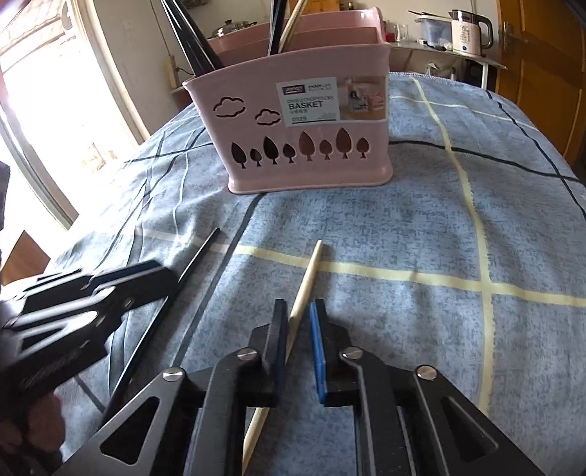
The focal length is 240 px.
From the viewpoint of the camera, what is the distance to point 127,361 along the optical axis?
123 millimetres

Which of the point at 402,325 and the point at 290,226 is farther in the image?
the point at 290,226

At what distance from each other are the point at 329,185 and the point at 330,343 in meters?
0.130

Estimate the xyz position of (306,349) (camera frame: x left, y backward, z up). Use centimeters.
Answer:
(-0.7, -11.3, -5.7)

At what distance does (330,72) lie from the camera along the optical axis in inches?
4.83

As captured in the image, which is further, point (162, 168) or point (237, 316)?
point (162, 168)

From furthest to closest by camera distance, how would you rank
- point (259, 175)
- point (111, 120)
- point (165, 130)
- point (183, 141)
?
point (111, 120), point (165, 130), point (183, 141), point (259, 175)

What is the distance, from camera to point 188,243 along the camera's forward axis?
7.08 inches

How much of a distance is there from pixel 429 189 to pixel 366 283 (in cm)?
9.6

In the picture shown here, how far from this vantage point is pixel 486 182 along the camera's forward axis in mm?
154

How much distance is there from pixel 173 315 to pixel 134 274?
4.1 centimetres

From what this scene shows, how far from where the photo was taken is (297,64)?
0.120 meters

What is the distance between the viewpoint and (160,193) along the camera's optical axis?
246mm

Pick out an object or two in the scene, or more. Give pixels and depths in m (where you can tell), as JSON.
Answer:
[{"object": "cloth-covered table", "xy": [494, 226], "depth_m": 0.127}, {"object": "kettle", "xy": [468, 27]}, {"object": "light wooden chopstick", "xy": [306, 281], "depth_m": 0.136}, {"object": "black chopstick", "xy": [198, 258], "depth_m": 0.169}, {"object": "wooden door", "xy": [548, 62]}]

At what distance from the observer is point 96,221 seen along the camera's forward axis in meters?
0.263

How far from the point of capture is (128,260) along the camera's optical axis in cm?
18.7

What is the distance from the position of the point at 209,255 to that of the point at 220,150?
8.7 centimetres

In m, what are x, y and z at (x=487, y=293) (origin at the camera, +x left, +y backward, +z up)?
(-0.111, -0.103, -0.031)
